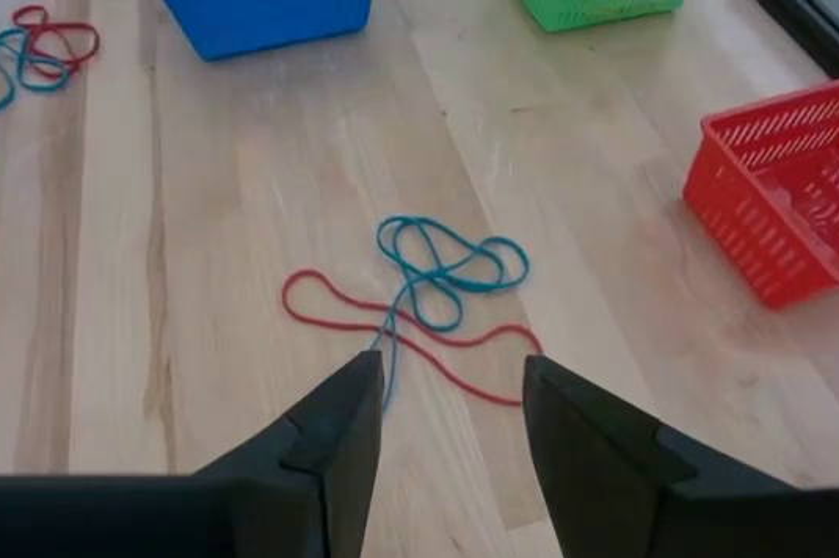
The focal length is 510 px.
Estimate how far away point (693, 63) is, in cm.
38.7
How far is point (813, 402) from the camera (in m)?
0.259
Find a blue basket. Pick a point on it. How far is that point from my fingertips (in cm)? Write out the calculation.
Where the fingertips would meet: at (459, 370), depth ≈ 10.9 cm
Blue basket: at (231, 25), depth ≈ 34.4 cm
Forward = object depth - fingertip depth = 34.4 - 10.9 = 23.5 cm
Right of the fingertips ≈ -13.2 cm
Down from the fingertips ≈ -19.4 cm
Straight-line distance = sqrt(forward^2 + right^2 + down^2) = sqrt(23.5^2 + (-13.2)^2 + (-19.4)^2) = 33.2 cm
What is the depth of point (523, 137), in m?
0.342
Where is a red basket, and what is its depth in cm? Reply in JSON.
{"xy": [795, 195], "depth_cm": 32.4}
